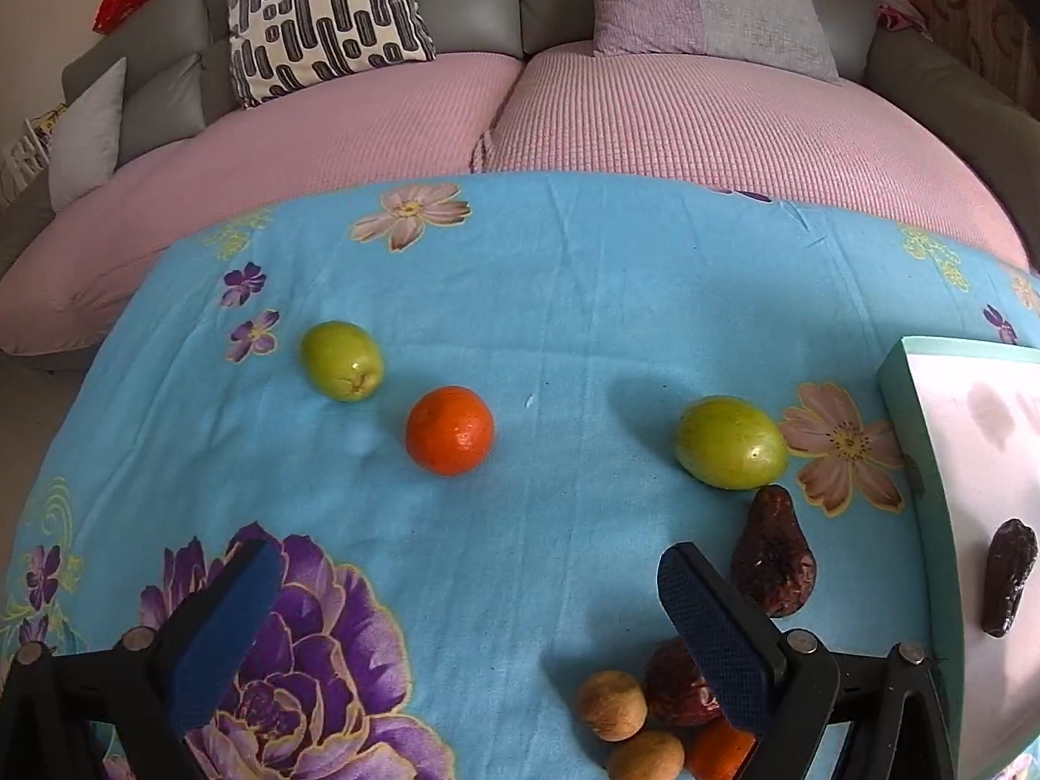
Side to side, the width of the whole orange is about 3.8 cm.
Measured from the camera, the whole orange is 18.5 cm away.
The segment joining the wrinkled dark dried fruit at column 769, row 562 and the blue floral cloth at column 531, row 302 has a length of 17.7 cm.
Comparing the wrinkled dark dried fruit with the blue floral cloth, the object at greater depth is the blue floral cloth.
